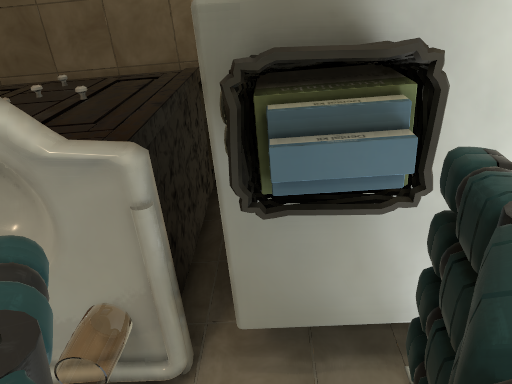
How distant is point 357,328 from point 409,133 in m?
0.530

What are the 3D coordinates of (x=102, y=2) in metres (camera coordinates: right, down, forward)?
(-0.447, -0.552, 1.134)

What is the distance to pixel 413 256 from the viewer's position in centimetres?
51.5

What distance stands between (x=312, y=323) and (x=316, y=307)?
0.103 ft

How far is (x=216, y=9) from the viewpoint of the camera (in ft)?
1.273

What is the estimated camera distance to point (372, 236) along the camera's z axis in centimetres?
50.3

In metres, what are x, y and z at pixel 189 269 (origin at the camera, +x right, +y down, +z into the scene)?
(-0.159, 0.185, 0.928)

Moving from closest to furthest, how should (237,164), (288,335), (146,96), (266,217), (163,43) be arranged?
(237,164)
(266,217)
(288,335)
(146,96)
(163,43)

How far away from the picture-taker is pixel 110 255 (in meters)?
0.561

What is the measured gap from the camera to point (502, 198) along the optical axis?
103mm

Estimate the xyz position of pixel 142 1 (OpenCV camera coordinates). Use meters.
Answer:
(-0.329, -0.553, 1.129)

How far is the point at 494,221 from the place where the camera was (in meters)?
0.101

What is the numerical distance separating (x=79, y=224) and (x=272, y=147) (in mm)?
365

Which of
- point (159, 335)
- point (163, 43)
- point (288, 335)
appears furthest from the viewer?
point (163, 43)

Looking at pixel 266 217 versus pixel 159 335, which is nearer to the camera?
pixel 266 217

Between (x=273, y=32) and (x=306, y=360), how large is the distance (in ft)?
1.753

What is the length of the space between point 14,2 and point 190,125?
26.09 inches

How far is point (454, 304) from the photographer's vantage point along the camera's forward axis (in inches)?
4.78

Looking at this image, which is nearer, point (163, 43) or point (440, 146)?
point (440, 146)

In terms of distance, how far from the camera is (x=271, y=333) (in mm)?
731

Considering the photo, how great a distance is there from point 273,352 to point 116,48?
0.991 m

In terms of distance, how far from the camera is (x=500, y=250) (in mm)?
77

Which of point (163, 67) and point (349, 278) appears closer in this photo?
point (349, 278)
